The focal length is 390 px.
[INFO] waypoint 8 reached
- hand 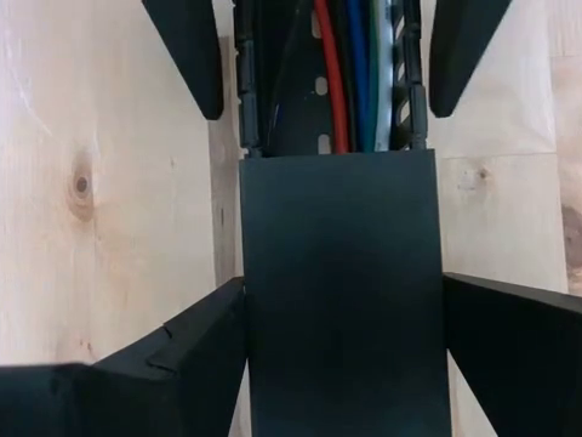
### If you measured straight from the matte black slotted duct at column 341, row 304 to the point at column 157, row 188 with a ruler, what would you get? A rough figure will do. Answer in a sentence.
Taking depth into account, the matte black slotted duct at column 341, row 304 and the point at column 157, row 188 are 4 inches apart.

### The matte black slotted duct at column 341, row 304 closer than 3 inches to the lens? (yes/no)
No

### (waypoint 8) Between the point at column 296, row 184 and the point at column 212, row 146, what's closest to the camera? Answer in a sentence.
From the camera's viewpoint, the closer of the point at column 296, row 184 and the point at column 212, row 146 is the point at column 296, row 184.

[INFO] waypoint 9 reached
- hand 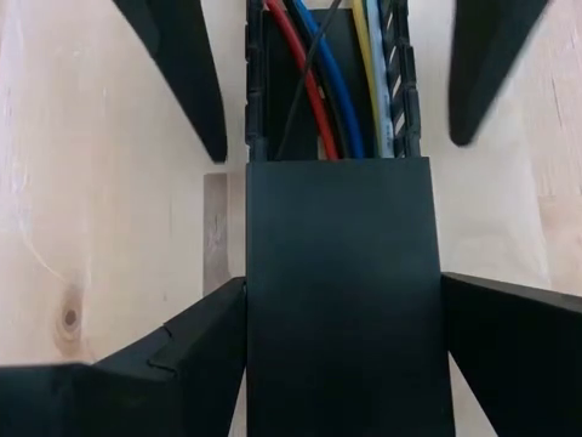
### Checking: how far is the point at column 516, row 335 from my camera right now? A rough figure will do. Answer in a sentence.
From the lens, the point at column 516, row 335 is about 3 inches away.

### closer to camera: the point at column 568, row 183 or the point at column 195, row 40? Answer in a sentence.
Between the point at column 568, row 183 and the point at column 195, row 40, the one closer to the camera is the point at column 195, row 40.

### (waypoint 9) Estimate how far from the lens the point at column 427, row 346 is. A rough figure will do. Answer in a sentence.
The point at column 427, row 346 sits 4 inches from the camera.

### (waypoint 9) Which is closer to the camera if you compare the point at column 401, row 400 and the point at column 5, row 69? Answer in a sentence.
Of the point at column 401, row 400 and the point at column 5, row 69, the shallower in depth is the point at column 401, row 400.

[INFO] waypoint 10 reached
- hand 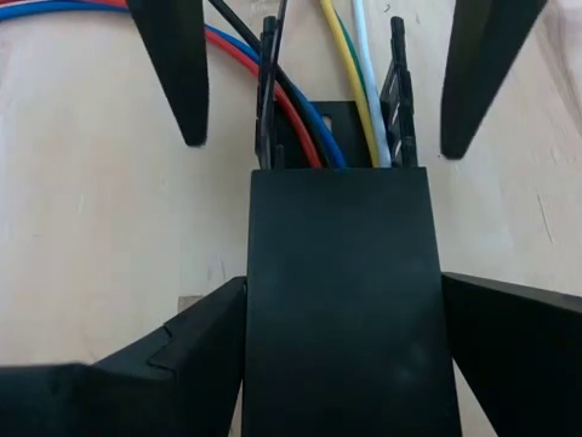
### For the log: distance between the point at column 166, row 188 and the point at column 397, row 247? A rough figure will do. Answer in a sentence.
The direct distance between the point at column 166, row 188 and the point at column 397, row 247 works out to 4 inches.

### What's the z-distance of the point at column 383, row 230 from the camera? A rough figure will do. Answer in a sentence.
The point at column 383, row 230 sits 4 inches from the camera.

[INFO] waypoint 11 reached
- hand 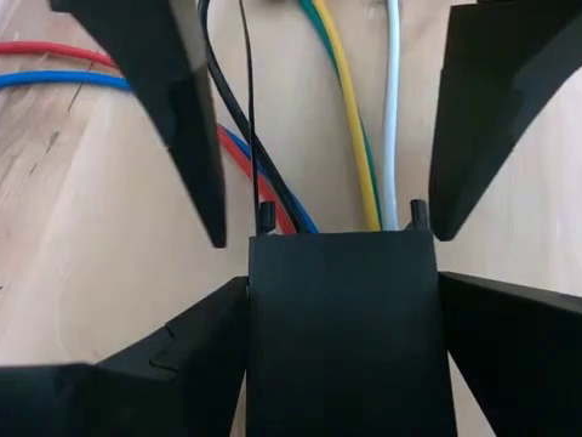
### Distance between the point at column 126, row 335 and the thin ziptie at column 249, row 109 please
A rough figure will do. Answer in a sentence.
From the point at column 126, row 335 to the thin ziptie at column 249, row 109 it is 4 inches.

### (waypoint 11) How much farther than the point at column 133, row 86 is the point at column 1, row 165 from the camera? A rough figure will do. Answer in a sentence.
The point at column 1, row 165 is more remote from the camera than the point at column 133, row 86 by 3 inches.

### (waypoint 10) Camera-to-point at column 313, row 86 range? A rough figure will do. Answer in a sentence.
The point at column 313, row 86 lies at roughly 7 inches from the camera.

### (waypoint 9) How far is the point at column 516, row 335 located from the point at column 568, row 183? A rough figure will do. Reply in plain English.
Straight-line distance, the point at column 516, row 335 to the point at column 568, row 183: 4 inches.

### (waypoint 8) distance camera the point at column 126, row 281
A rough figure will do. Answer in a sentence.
Seen from the camera, the point at column 126, row 281 lies at a depth of 6 inches.

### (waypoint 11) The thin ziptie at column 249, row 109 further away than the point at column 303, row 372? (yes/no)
Yes

